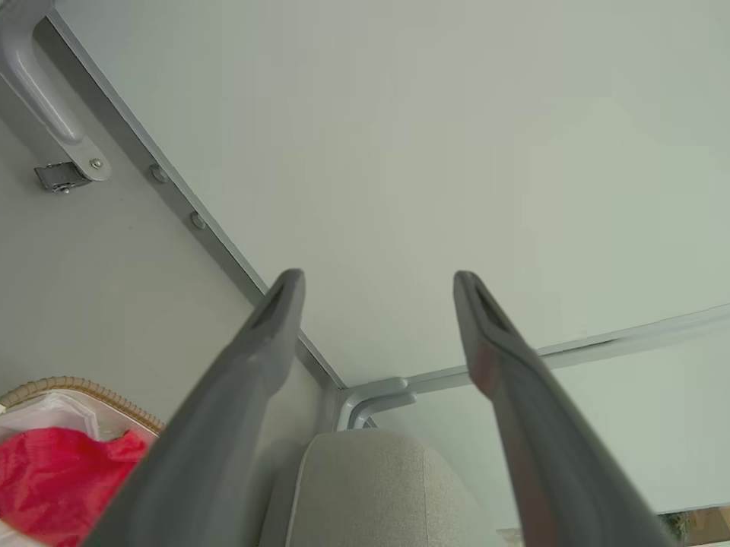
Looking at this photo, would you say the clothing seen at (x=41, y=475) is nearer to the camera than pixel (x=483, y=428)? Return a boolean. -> True
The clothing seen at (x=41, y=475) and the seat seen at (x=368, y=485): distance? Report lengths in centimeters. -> About 42.6 cm
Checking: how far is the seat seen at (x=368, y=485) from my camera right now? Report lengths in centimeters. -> About 58.5 cm
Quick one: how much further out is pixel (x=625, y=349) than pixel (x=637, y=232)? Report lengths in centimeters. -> About 17.9 cm
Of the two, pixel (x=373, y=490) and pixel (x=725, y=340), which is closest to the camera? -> Pixel (x=373, y=490)
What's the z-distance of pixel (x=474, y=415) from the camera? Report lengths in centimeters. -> About 99.5 cm
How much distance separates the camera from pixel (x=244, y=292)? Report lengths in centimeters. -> About 82.6 cm
